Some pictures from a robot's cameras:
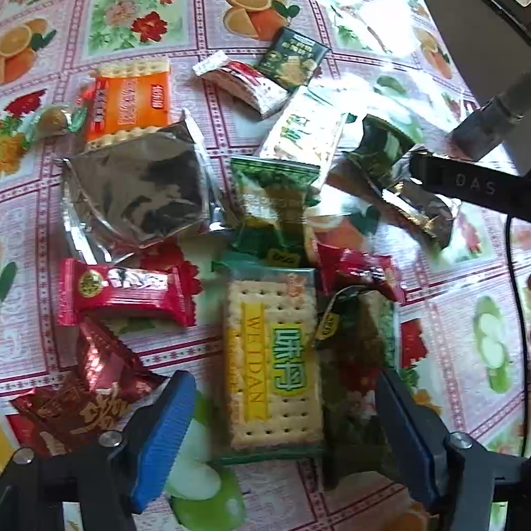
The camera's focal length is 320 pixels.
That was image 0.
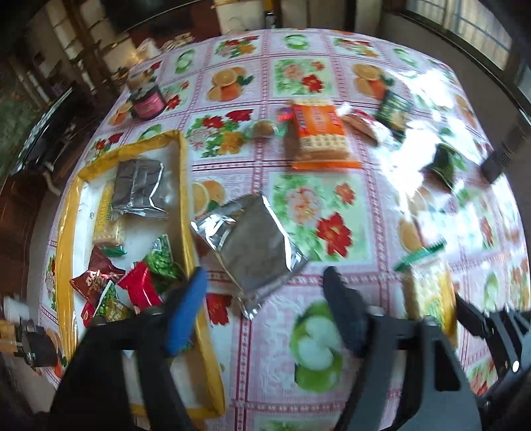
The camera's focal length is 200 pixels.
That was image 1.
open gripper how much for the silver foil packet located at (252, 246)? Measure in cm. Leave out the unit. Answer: 5.9
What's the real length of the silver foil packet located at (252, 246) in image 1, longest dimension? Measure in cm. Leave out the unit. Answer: 8.6
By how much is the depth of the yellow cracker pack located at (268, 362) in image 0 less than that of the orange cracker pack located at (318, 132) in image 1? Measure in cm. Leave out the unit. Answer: 4.5
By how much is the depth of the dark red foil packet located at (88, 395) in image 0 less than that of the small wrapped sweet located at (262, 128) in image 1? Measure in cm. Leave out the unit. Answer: 10.5
